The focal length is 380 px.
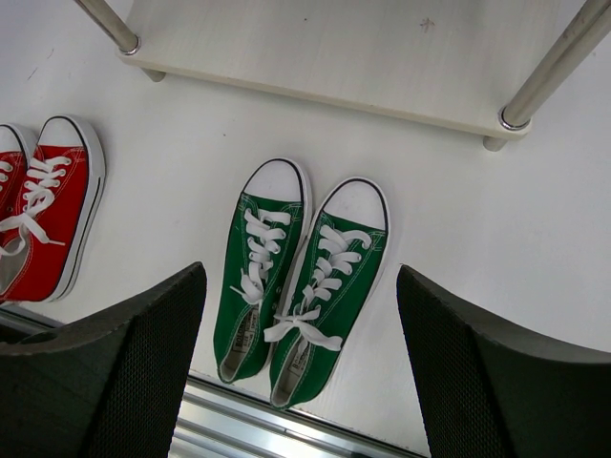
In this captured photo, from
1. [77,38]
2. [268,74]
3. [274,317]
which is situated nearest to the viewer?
[274,317]

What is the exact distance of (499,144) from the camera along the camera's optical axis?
16.67 inches

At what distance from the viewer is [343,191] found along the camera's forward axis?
0.416m

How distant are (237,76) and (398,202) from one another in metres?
0.241

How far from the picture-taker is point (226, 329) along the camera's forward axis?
40.6 centimetres

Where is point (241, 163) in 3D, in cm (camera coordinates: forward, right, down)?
(48.5, -8.5, -8.4)

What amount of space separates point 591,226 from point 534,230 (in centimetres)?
6.0

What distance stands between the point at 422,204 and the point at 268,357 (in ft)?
0.816

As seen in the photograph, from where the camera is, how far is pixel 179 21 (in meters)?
0.461

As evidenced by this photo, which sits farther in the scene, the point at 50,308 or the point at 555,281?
the point at 50,308

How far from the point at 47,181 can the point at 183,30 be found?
255 mm

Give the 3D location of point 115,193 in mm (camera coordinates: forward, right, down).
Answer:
(506, -261, -48)

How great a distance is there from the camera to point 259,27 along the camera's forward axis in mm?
443

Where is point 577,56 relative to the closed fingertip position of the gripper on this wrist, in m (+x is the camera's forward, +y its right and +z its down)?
(0.120, 0.200, -0.143)

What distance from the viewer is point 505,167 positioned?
0.435 meters

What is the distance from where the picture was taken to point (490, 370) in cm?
7.3

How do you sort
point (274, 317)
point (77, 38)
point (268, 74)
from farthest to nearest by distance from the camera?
point (77, 38) > point (268, 74) > point (274, 317)

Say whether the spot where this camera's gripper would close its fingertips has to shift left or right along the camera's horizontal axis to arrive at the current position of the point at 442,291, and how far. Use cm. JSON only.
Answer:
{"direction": "right", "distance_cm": 4.5}

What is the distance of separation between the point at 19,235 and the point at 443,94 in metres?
0.519

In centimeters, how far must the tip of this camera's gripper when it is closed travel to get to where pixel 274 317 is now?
26.1

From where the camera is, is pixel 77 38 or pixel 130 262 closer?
pixel 130 262

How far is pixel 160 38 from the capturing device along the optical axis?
46.1 centimetres

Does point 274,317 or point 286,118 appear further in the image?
point 286,118

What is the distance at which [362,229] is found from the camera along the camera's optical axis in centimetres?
40.2

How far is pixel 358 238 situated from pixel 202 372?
247 mm

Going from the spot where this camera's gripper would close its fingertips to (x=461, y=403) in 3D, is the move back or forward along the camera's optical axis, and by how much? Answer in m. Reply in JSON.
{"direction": "back", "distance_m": 0.063}

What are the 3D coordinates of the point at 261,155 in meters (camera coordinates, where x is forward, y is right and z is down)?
(0.483, -0.059, -0.095)
